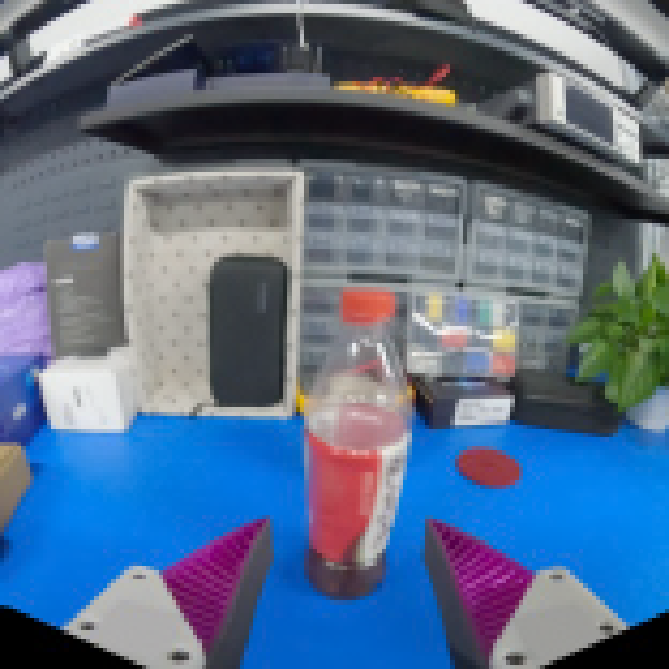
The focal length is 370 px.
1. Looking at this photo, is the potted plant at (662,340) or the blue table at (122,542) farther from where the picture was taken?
potted plant
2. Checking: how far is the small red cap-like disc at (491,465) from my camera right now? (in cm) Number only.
43.0
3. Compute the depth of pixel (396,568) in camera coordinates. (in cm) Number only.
27.4
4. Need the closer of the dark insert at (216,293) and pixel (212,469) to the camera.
pixel (212,469)
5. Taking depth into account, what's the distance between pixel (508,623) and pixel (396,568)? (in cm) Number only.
24.9
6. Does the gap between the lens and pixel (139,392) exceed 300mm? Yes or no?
Yes
